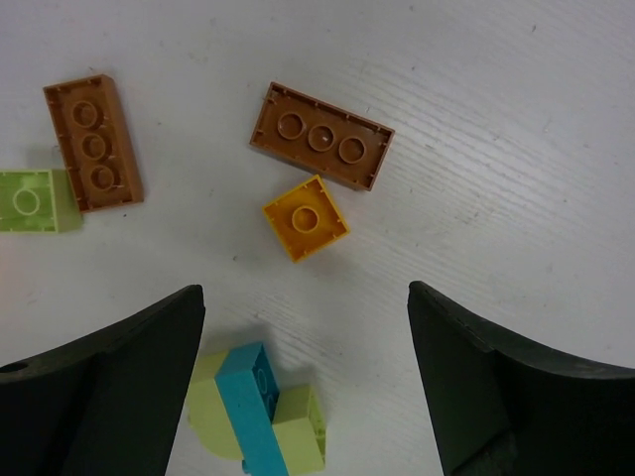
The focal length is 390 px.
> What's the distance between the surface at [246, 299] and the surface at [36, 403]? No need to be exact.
About 15 centimeters.
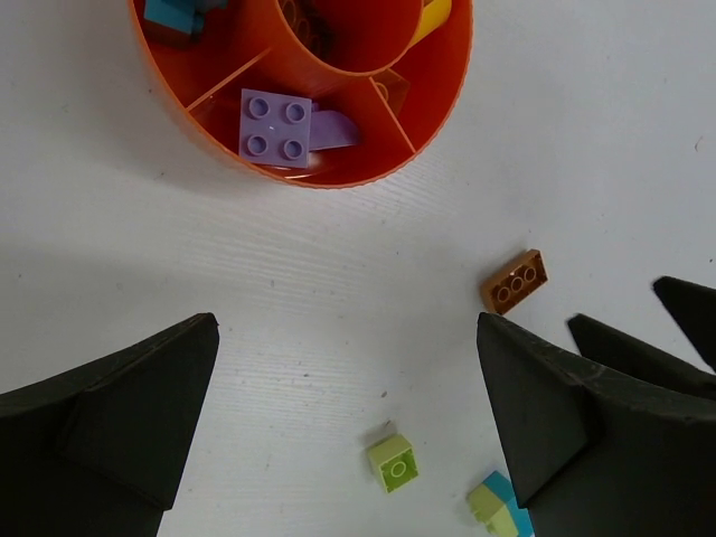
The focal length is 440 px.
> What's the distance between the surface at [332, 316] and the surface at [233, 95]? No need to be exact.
About 16 centimeters.
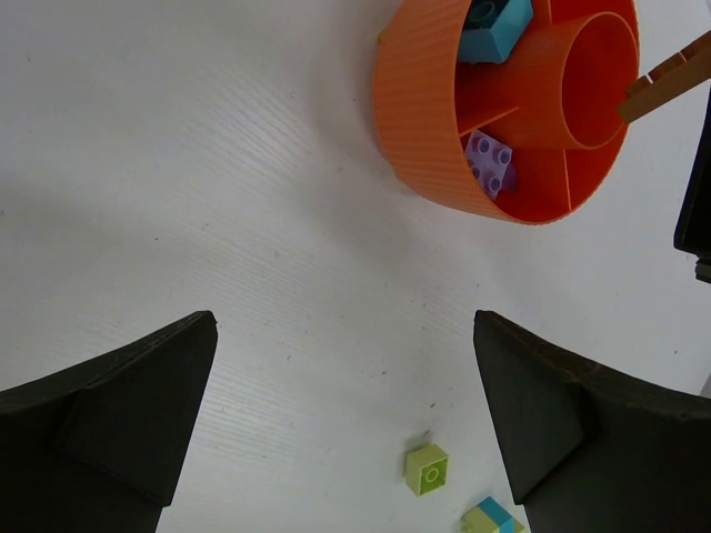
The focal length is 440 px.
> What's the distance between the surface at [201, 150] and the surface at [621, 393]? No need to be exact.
About 23 centimeters.
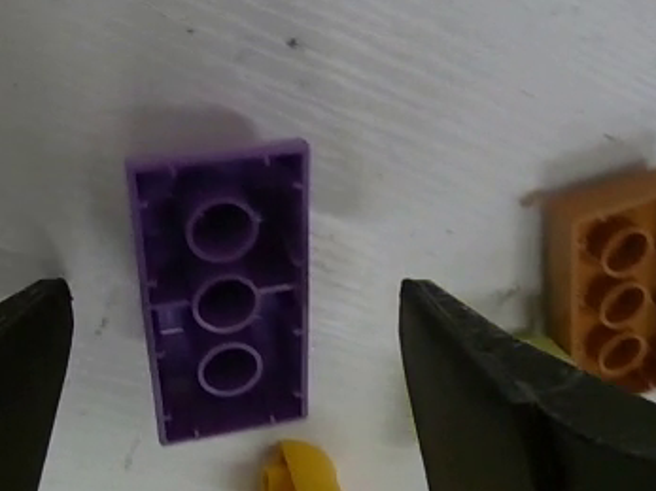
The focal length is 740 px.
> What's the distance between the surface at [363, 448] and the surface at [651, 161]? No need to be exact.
About 10 centimeters.
